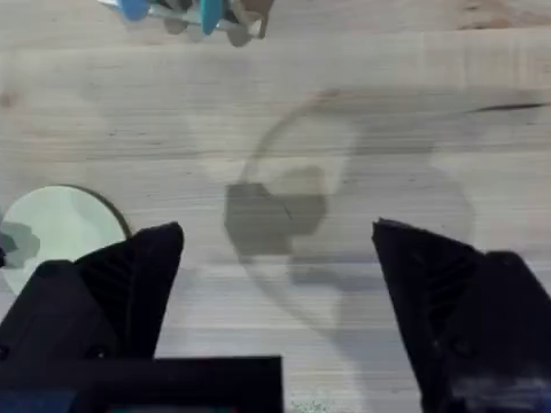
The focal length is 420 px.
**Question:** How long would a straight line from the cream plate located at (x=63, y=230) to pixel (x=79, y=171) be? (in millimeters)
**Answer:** 53mm.

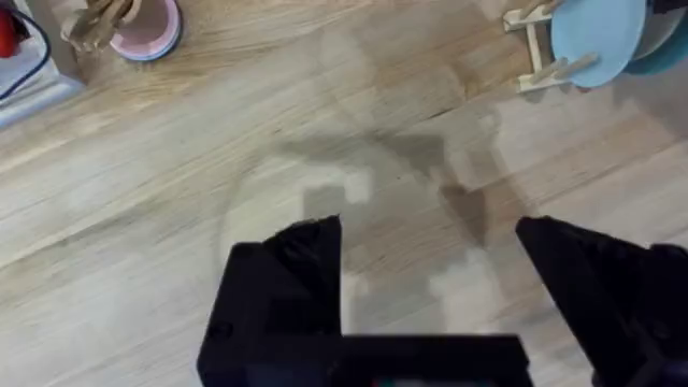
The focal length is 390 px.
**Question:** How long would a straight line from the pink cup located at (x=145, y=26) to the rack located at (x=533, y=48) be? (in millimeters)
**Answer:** 398mm.

